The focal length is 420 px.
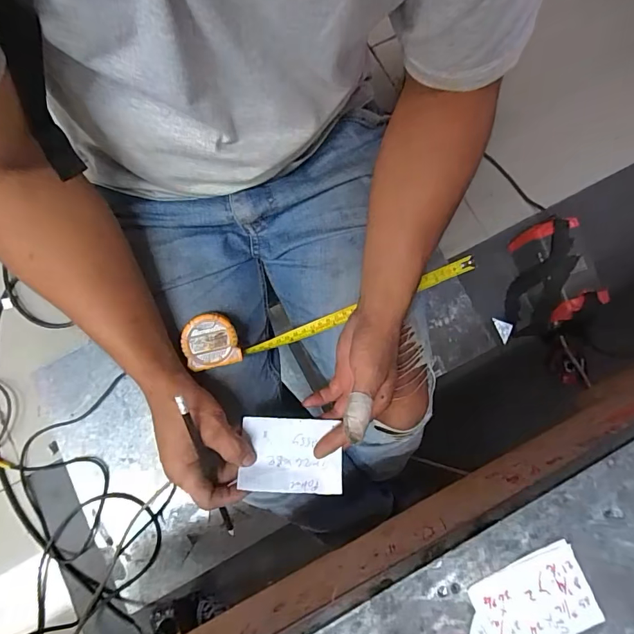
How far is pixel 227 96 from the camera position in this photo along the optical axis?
33.2 cm

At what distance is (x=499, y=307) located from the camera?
1.003 meters

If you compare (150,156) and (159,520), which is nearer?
(150,156)

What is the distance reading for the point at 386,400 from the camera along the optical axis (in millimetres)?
417

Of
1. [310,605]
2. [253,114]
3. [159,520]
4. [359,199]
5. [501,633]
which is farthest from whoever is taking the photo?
[159,520]

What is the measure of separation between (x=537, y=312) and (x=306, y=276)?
0.711 metres

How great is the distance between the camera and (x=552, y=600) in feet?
0.904

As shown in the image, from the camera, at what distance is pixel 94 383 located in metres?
0.964

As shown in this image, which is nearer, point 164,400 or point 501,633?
point 501,633

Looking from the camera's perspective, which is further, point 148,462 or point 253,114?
point 148,462

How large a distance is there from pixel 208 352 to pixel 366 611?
0.270 m

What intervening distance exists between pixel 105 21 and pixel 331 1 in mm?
138

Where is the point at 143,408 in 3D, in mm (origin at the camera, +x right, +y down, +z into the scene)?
(-399, 210, 960)

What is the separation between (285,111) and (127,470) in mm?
855

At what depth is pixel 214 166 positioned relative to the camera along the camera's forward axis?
391mm

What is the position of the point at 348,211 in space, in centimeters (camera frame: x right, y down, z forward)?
(3.4, -11.6, 45.8)

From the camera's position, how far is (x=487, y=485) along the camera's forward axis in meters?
0.356

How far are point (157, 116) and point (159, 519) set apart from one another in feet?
2.769

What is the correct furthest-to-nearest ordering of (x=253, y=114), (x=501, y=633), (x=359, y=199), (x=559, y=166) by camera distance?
1. (x=559, y=166)
2. (x=359, y=199)
3. (x=253, y=114)
4. (x=501, y=633)

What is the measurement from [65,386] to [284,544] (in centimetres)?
62.8

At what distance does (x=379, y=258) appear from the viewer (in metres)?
0.420

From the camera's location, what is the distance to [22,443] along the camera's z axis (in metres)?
0.935

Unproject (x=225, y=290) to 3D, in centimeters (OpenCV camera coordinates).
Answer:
(-10.4, -3.0, 47.5)
